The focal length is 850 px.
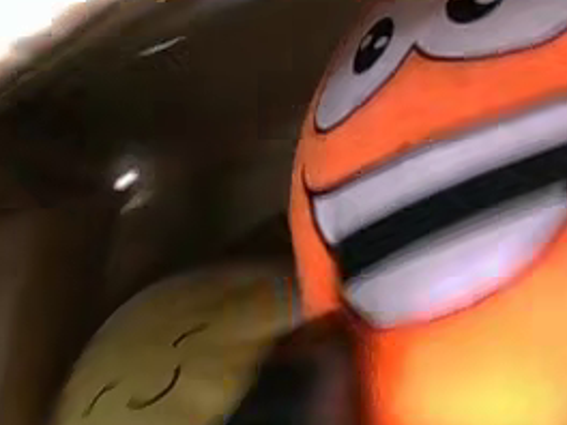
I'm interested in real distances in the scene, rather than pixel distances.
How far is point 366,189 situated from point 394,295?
1.3 centimetres

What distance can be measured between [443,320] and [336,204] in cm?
2.1

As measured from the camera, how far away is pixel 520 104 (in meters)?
0.09

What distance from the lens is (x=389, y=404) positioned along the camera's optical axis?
0.09m

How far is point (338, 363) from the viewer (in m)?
0.09

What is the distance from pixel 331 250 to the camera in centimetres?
10.2

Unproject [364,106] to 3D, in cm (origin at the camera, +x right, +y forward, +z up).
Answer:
(1.0, 10.4, 1.3)

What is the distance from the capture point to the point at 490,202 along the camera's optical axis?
0.09 meters

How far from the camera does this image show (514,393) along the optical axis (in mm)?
81

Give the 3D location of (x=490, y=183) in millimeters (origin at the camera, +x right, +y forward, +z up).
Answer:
(21, 86, 3)

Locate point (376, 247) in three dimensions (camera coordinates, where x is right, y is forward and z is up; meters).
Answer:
(0.010, 0.095, -0.004)

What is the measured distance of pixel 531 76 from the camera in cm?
8.8

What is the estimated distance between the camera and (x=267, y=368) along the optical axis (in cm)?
8.7

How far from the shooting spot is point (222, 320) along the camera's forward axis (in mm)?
148
